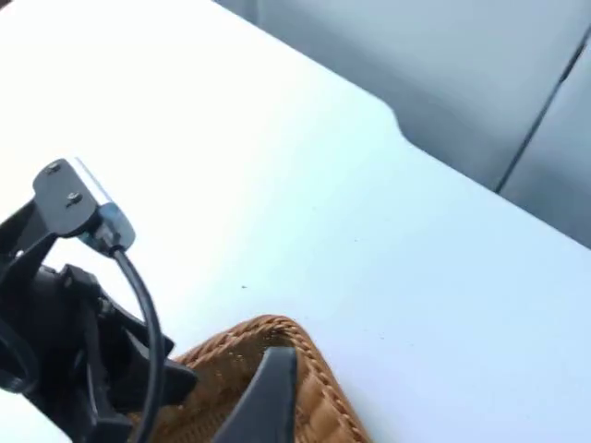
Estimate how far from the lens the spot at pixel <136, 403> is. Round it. 31 centimeters.
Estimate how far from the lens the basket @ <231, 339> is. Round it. 46 centimeters.
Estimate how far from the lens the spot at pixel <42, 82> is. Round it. 66 centimeters.
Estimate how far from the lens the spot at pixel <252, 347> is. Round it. 47 centimeters.
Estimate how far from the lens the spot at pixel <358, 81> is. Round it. 74 centimeters.
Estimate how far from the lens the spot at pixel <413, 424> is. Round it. 49 centimeters.
